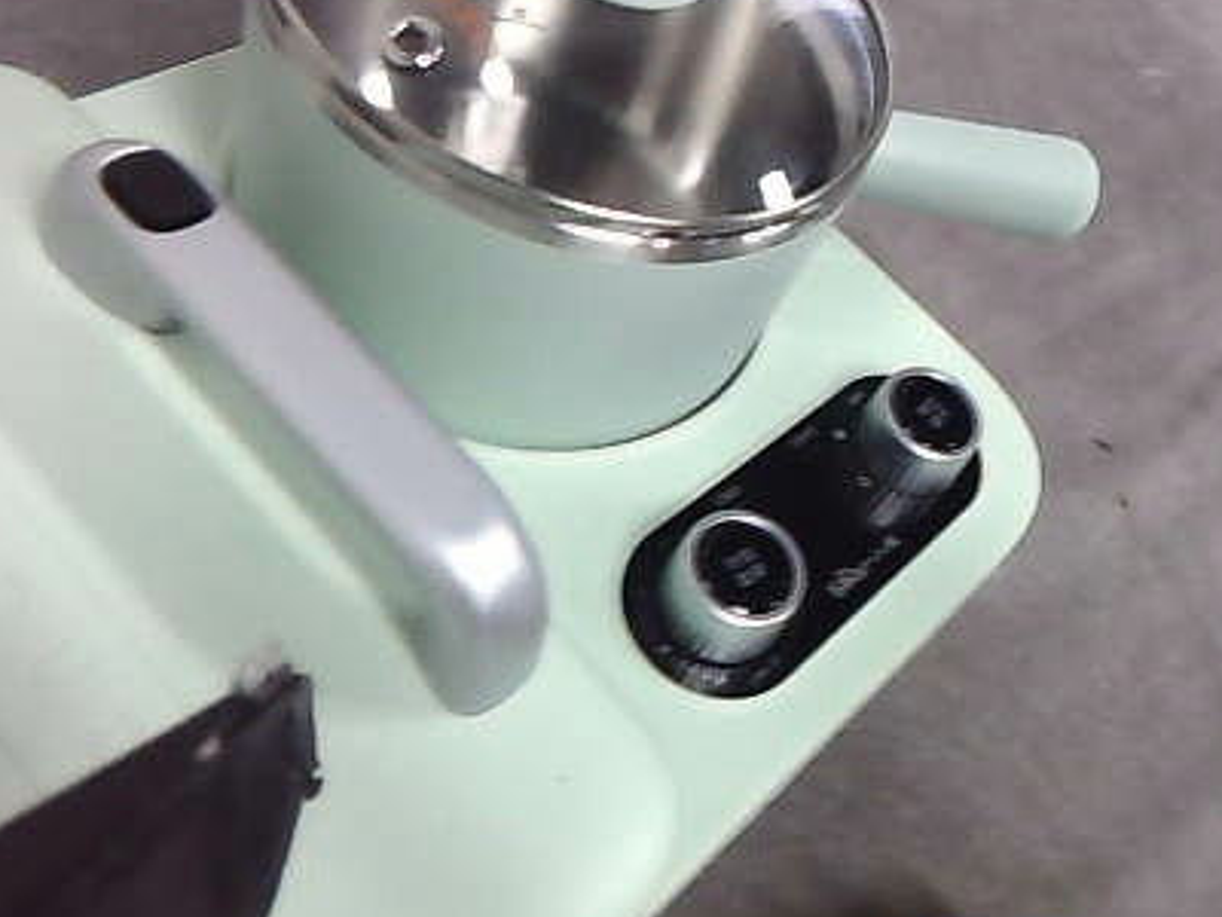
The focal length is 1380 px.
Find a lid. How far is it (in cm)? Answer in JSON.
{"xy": [609, 50], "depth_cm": 32.1}
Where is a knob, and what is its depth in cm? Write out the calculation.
Pixel: (731, 582)
Opposite edges: (689, 649), (772, 525)
Apparent span = √((772 − 689)² + (649 − 525)²) = 149 px
Real span ≈ 3.7 cm
Depth = focal length × real span / apparent span = 1380 × 3.7 / 149 = 34.3 cm
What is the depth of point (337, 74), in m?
0.291
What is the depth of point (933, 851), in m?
0.401
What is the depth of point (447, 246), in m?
0.306
